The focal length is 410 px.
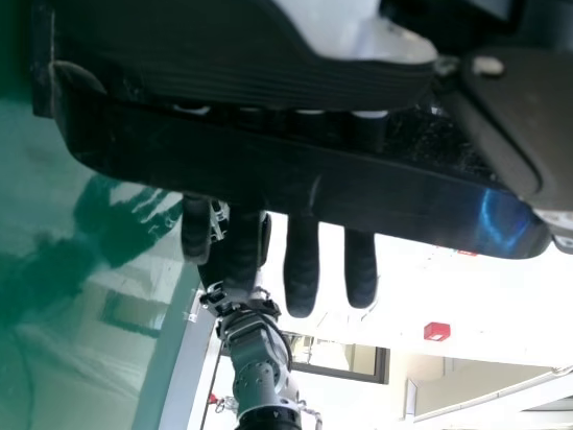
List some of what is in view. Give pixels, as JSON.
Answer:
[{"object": "long black handle", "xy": [294, 177]}]

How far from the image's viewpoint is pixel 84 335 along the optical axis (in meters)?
0.278

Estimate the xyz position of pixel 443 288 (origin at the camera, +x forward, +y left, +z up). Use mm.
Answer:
(1112, -446, -214)

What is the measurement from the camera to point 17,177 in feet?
0.548

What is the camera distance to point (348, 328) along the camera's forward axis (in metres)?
1.326

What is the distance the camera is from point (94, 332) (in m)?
0.297

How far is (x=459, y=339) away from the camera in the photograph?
1271 mm

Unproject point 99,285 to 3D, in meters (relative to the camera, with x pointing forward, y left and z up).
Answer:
(0.291, 0.142, -0.055)

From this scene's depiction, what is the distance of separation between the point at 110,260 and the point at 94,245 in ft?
0.118

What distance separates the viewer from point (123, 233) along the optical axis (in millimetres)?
318

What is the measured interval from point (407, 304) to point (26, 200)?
1149 mm

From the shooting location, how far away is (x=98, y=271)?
0.286 meters

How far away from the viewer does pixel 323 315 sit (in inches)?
50.87
